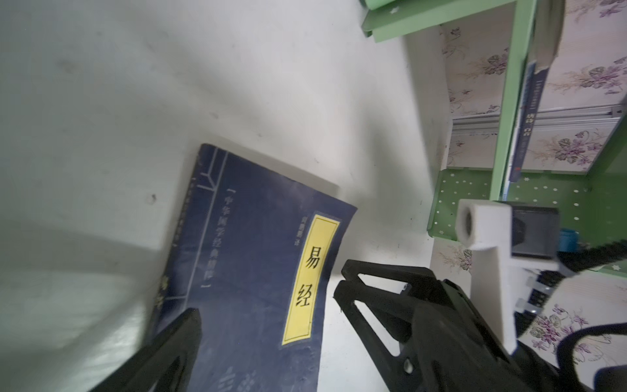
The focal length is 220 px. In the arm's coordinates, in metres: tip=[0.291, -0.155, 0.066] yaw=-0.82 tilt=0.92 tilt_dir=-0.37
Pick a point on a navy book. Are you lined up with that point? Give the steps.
Navy book: at (250, 258)
Going straight down, the gripper lands at: (238, 280)
Gap right in the image ≈ 0.008 m
Gap up in the image ≈ 0.010 m
Image right, in the arm's axes = (cos(yaw), sin(yaw)) = (cos(-0.82), sin(-0.82)) = (0.682, -0.731)
Image up, in the arm's axes = (-sin(yaw), cos(yaw)) = (0.731, 0.682)
Move = gap right * image right + gap up * image up = 0.008 * (0.682, -0.731) + 0.010 * (0.731, 0.682) = (0.013, 0.001) m
Target = tip + move = (0.291, -0.155) + (0.013, 0.001) = (0.304, -0.154) m
Length of the move = sqrt(0.013^2 + 0.001^2) = 0.013 m
Lined up (within 0.02 m)? 0.013 < 0.02, so yes
